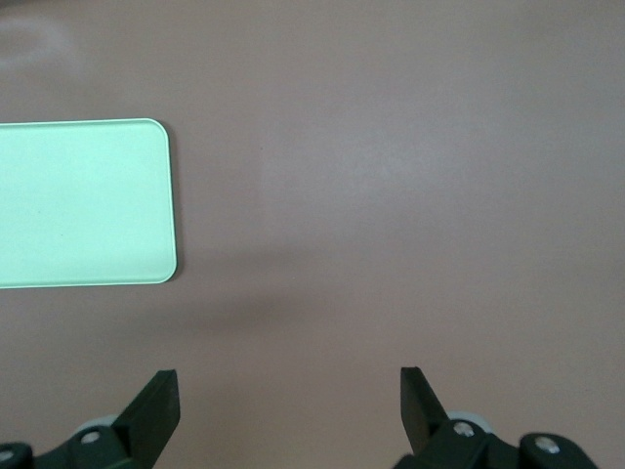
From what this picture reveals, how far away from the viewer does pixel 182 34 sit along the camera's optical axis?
59.2 cm

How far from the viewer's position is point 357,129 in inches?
23.79

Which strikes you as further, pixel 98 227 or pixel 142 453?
pixel 98 227

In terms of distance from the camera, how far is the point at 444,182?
61.1 centimetres

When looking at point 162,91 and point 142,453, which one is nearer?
point 142,453

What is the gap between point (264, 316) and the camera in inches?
24.94

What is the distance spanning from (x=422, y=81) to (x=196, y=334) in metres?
0.555

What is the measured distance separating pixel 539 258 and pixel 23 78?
0.886 meters

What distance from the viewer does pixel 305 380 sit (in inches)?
25.33

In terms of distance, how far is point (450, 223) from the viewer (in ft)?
2.025

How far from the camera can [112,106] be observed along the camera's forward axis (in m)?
0.603

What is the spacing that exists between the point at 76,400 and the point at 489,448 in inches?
29.60

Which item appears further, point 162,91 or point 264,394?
point 264,394

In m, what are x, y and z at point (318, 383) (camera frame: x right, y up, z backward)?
(0.007, -0.252, -0.644)

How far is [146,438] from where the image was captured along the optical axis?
0.396ft

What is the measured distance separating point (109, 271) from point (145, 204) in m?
0.127

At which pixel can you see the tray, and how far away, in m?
(84, 199), 0.612 m

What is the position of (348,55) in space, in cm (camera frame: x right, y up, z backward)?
(5.2, 28.5, -59.4)
